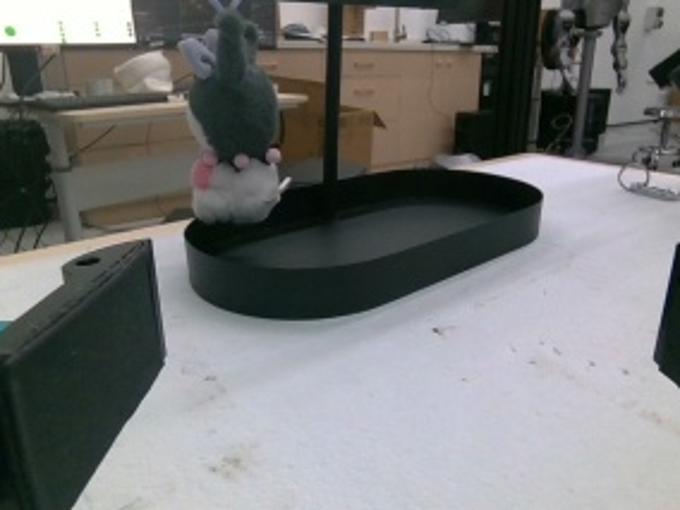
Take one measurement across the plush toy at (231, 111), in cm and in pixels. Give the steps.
Physical size ≈ 12.6 cm
Endpoints: (223, 10), (240, 220)
Apparent size = √((240 - 223)² + (220 - 10)²) = 211 px
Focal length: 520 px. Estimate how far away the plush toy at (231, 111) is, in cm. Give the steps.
Distance from the camera = focal length × physical size / apparent size = 520 × 12.6 / 211 = 31.1 cm
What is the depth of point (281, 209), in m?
0.408
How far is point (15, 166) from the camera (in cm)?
232.0
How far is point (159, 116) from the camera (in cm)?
142.5
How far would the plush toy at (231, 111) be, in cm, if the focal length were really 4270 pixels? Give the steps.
Distance from the camera = focal length × physical size / apparent size = 4270 × 12.6 / 211 = 255.0 cm
